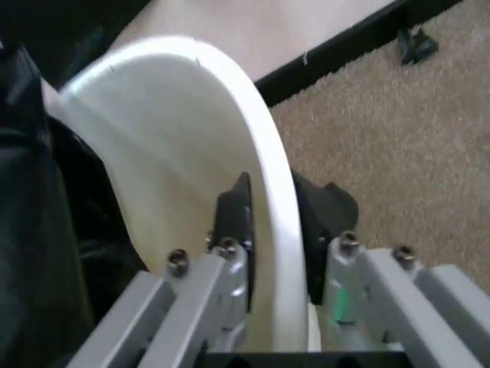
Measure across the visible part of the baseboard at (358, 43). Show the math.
True size ~ 4.6 cm
Edge pixels: (350, 28), (364, 53)
Size in pixels = sqrt((364 - 350)**2 + (53 - 28)**2) = 29 px
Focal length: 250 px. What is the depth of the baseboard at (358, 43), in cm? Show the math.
Distance = focal length * true size / size in pixels = 250 * 4.6 / 29 = 39.7 cm
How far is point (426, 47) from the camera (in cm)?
37.6
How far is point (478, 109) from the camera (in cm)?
32.9
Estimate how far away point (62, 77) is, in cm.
29.9
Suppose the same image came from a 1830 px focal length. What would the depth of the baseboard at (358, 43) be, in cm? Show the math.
Distance = focal length * true size / size in pixels = 1830 * 4.6 / 29 = 290.3 cm
